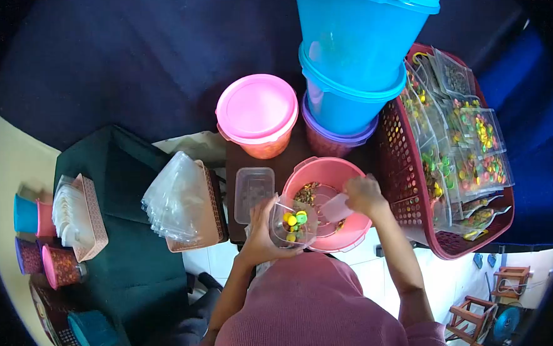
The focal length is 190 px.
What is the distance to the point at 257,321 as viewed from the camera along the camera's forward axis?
20.5 centimetres

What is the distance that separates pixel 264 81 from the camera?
469 mm

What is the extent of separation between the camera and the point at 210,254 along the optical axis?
1192 millimetres

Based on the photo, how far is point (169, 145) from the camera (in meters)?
0.901

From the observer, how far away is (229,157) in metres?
0.624

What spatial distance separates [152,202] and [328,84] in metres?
0.676

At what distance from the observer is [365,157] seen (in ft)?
3.595

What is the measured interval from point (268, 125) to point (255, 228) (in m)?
0.242

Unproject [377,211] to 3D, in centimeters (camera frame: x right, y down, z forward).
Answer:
(16.6, 6.4, 27.9)

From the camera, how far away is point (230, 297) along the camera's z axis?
297 mm

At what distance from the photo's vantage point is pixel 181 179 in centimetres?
64.0

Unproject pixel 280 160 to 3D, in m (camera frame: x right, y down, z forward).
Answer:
(0.011, -0.039, 0.612)

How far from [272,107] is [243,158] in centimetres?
21.7

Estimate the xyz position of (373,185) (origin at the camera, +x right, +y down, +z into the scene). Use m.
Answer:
(0.180, 0.024, 0.326)

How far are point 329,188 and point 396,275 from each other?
0.364 m

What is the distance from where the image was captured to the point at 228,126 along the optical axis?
45.6 centimetres

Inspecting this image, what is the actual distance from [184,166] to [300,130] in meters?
0.425
